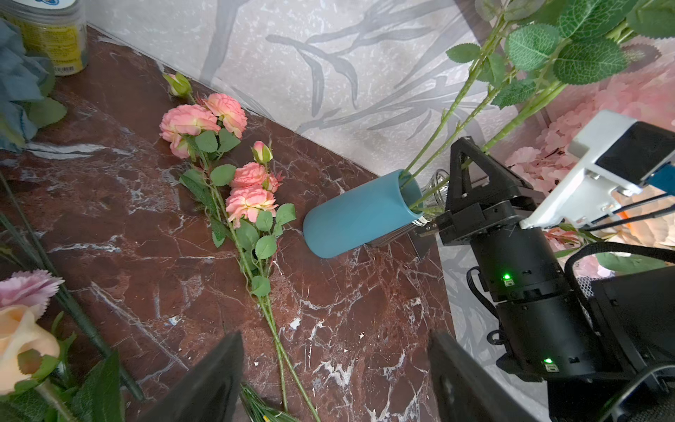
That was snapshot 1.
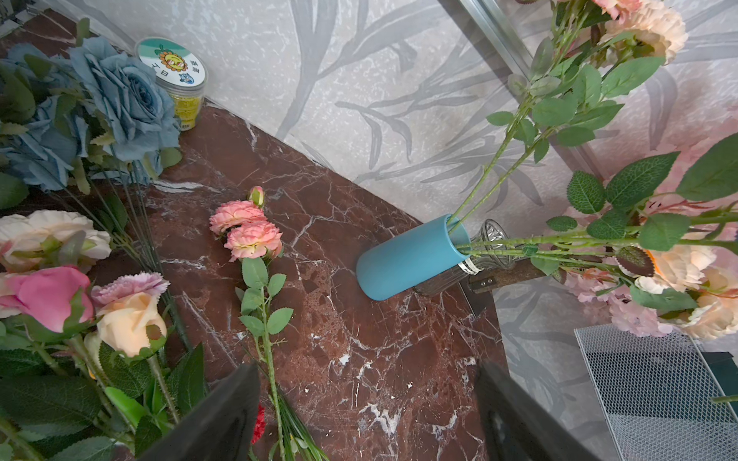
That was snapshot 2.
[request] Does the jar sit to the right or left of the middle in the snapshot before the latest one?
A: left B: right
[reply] A
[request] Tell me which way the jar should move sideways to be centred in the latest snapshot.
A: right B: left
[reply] A
